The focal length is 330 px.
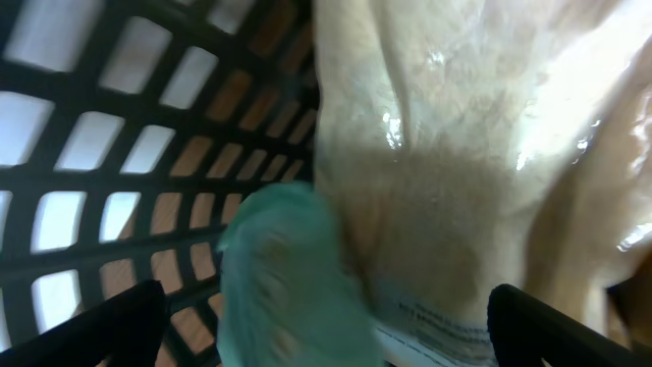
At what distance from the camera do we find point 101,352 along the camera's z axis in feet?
0.231

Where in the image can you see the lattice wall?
(102, 133)

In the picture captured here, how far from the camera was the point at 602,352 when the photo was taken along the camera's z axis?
59mm

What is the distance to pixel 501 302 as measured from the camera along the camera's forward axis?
0.089 m

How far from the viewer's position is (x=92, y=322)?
6.8 centimetres

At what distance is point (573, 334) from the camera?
2.55 inches

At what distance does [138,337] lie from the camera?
83 millimetres

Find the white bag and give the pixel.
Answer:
(459,153)

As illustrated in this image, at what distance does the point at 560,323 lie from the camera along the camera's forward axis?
0.226 feet

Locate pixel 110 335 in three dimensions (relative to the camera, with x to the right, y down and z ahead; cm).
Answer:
(-4.8, 3.4, 7.3)

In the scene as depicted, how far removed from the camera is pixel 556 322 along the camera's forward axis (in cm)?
7.0
